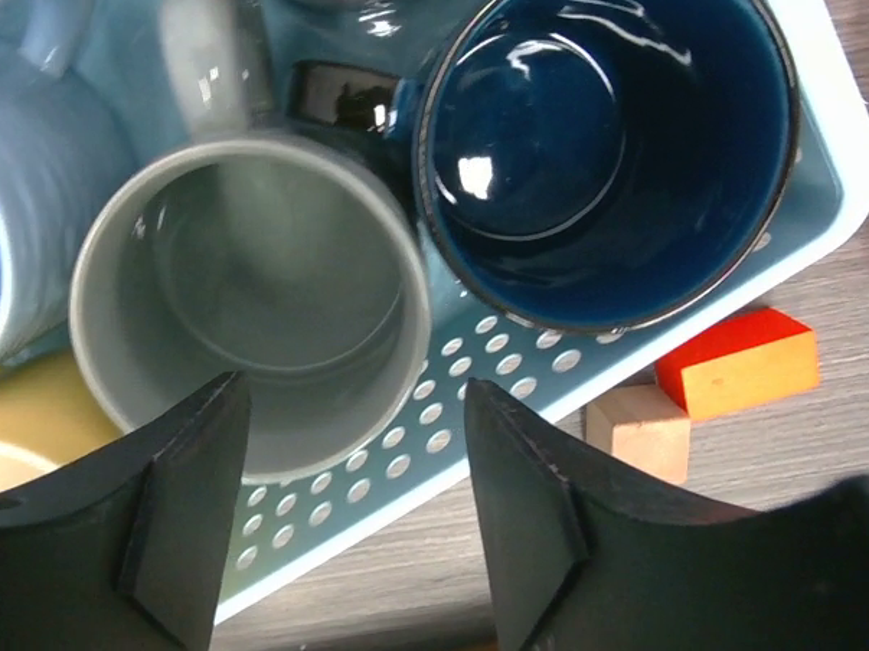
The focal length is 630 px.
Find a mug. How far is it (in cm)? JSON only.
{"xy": [251, 265], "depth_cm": 23.6}
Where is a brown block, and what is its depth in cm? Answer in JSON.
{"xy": [637, 427], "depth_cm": 23.4}
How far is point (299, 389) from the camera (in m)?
0.222
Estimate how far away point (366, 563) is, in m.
0.290
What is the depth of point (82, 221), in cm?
17.9
